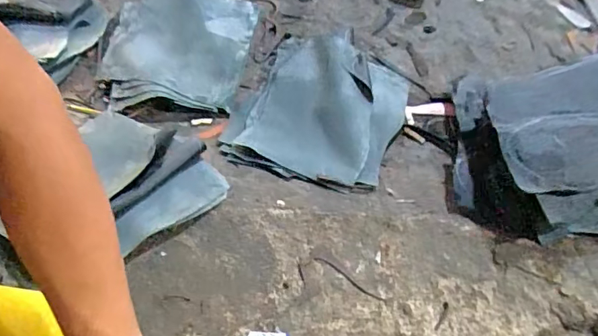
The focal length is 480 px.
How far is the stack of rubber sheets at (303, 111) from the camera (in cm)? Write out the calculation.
Endpoints: (230, 114), (379, 178)
Real size ≈ 25.7 cm
Size in pixels = √((379 − 230)² + (178 − 114)²) = 162 px
Distance = focal length × real size / size in pixels = 480 × 25.7 / 162 = 76.1 cm
